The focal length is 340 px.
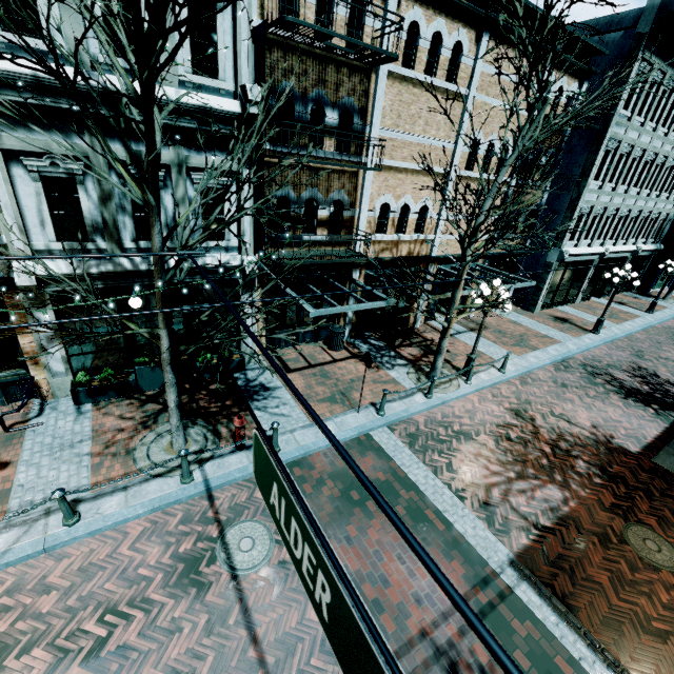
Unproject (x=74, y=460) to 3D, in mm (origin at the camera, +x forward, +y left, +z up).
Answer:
(7414, 5781, -2722)

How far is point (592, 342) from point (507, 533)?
13.6 m

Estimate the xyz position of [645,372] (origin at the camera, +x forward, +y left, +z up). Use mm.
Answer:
(14680, -13418, -1537)

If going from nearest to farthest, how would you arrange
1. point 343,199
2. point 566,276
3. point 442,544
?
point 442,544, point 343,199, point 566,276

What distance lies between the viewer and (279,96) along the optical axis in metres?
8.92

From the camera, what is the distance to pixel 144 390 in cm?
964

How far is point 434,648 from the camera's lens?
5.26 metres

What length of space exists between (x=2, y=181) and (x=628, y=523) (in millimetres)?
15299

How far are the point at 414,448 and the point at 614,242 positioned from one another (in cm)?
2177

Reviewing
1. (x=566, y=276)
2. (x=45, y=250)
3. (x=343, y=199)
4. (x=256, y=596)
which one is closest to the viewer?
(x=256, y=596)

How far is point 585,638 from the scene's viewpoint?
559cm

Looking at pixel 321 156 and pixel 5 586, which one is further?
pixel 321 156

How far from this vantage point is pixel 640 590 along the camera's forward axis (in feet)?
21.0

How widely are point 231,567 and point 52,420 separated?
239 inches

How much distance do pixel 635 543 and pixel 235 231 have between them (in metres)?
12.3

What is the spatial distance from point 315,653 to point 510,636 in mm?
3188

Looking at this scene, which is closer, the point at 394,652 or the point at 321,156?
the point at 394,652

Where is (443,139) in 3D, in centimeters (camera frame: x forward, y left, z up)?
(1224, -388, 717)

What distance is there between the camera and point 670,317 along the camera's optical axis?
21.8 meters

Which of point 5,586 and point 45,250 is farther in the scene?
point 45,250

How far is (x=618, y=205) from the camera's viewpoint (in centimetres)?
1928

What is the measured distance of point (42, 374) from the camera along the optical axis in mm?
8672

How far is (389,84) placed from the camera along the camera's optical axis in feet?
33.9
